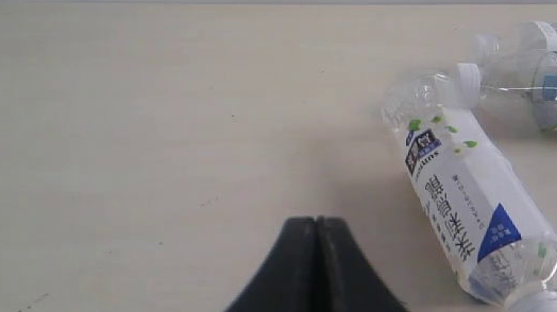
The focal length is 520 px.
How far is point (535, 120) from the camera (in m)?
0.474
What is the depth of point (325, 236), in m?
0.104
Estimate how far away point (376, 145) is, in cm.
44.0
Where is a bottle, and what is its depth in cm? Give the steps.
Position in the image: (504, 252)
Opposite edges: (440, 241), (522, 186)
Size in pixels = sqrt((522 - 440)^2 + (241 - 186)^2) = 99 px
True size: about 6.2 cm
Depth = focal length * true size / size in pixels = 520 * 6.2 / 99 = 32.6 cm
